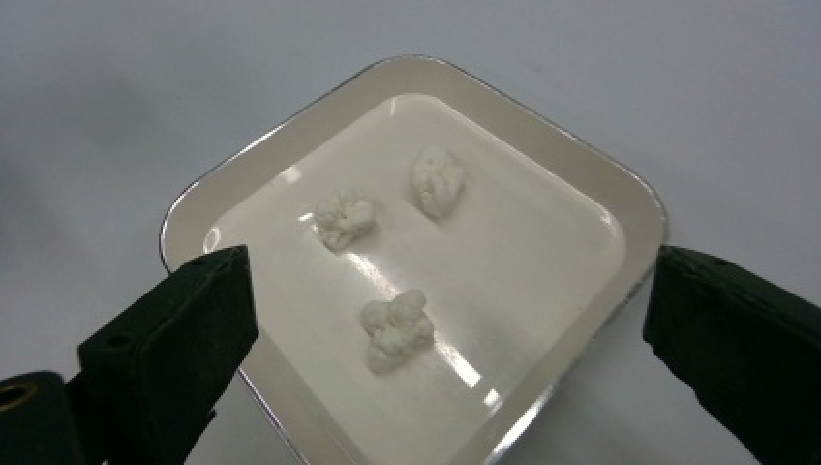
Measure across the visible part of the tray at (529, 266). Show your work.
Actual span: about 15.6 cm
Opposite edges: (250, 385), (596, 150)
Span in the image = sqrt((596 - 250)^2 + (385 - 150)^2) = 418 px
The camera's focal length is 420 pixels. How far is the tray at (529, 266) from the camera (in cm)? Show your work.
Distance from the camera = focal length * actual span / span in the image = 420 * 15.6 / 418 = 15.7 cm
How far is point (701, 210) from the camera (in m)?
0.170
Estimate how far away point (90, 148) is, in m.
0.215
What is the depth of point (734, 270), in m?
0.075
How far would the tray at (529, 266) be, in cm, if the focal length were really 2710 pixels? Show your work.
Distance from the camera = focal length * actual span / span in the image = 2710 * 15.6 / 418 = 101.1 cm
